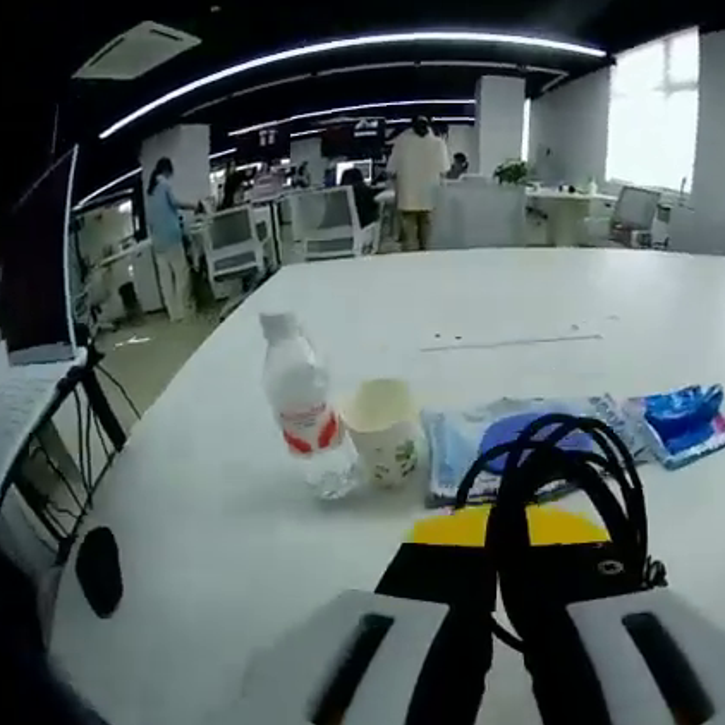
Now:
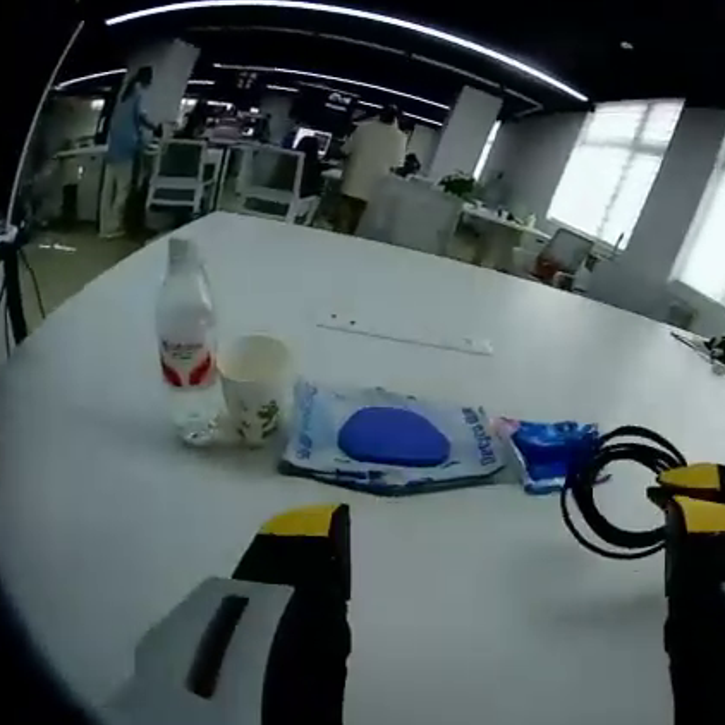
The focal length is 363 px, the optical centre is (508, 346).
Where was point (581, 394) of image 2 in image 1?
[695, 353]
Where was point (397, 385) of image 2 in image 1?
[519, 390]
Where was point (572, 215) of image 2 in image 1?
[630, 171]
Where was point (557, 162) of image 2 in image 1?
[598, 123]
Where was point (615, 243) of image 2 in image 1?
[680, 187]
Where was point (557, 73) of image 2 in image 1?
[566, 36]
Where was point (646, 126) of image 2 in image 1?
[671, 64]
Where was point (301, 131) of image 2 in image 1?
[340, 166]
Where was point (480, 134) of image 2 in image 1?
[515, 117]
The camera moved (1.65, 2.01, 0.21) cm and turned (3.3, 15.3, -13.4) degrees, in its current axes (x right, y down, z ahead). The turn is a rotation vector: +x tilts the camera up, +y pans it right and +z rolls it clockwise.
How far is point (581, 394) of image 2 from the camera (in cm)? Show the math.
Same point in image 1: (695, 353)
Lens distortion: too large to triangulate
Depth by eye: about 59.8 cm
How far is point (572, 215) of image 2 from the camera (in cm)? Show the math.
Same point in image 1: (630, 171)
Lens distortion: too large to triangulate
Depth by eye: about 418.5 cm
